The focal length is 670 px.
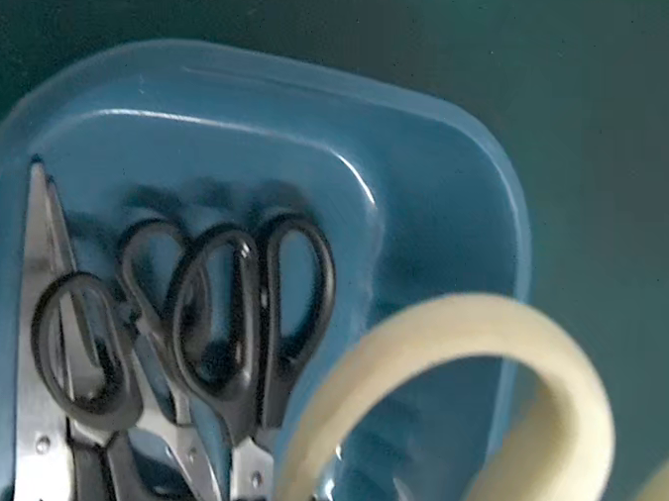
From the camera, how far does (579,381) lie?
0.09 meters

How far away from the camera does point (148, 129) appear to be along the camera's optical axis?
20.5 centimetres

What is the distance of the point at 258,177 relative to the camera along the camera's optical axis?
229 mm

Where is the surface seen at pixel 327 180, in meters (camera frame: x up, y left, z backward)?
(0.025, 0.004, -0.243)

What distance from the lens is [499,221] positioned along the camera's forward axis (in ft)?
0.69

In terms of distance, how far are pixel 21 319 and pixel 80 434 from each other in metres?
0.04

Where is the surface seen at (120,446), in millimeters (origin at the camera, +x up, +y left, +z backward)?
(-56, 67, -210)

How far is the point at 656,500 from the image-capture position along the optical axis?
10.4 centimetres

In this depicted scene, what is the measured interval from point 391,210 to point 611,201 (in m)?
0.13

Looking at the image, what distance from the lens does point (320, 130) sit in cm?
22.9

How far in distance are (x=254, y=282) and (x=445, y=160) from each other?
7.4cm

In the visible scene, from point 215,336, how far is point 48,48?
10.4 centimetres

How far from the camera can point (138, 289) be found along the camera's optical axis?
20.6 cm

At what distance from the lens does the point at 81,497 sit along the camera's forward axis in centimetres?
20.6

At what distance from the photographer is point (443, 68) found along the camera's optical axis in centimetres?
25.9

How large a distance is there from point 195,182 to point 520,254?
105 millimetres

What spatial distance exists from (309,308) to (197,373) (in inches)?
1.90

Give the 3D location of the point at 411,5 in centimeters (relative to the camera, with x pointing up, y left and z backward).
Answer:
(8.7, -2.8, -24.5)
